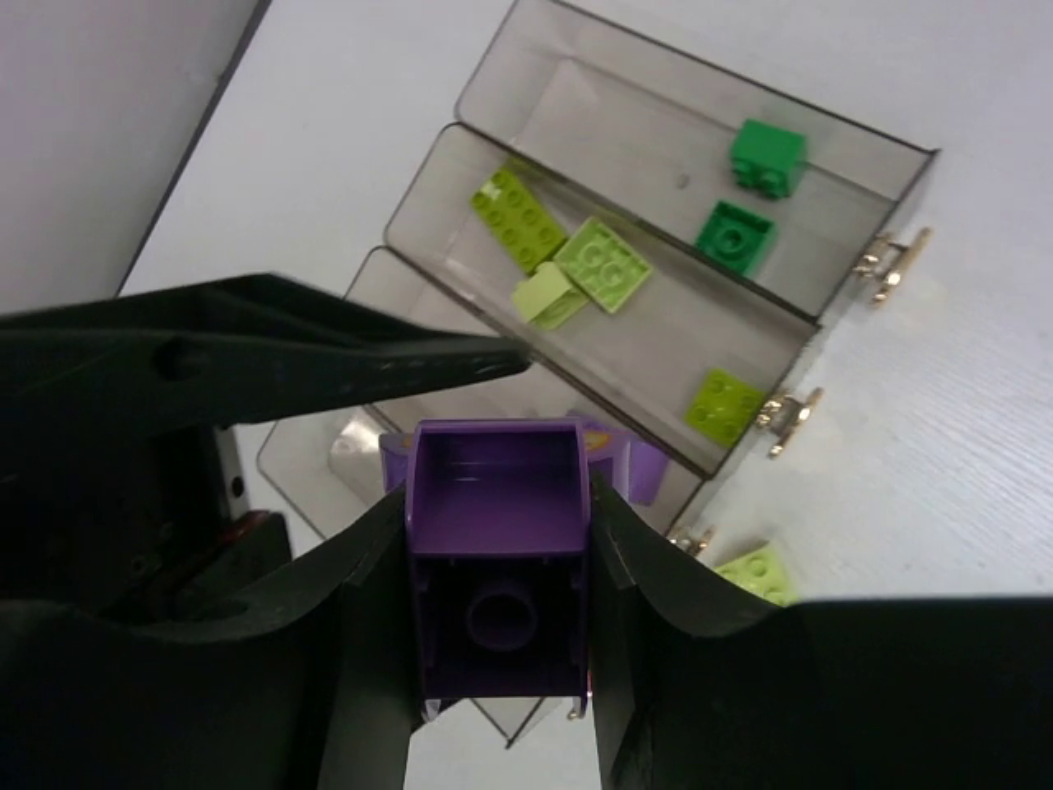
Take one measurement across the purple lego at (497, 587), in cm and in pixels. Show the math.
Real size ≈ 5.3 cm
Endpoints: (497, 422), (497, 697)
Size in the image = 697 - 422 = 275 px
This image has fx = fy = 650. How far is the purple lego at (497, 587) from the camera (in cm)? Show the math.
Depth = focal length × real size / size in the image = 650 × 5.3 / 275 = 12.5 cm
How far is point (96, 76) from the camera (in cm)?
53.1
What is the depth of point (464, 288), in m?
0.41
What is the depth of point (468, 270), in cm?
40.8
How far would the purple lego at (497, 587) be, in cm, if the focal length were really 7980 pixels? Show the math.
Depth = focal length × real size / size in the image = 7980 × 5.3 / 275 = 153.8 cm
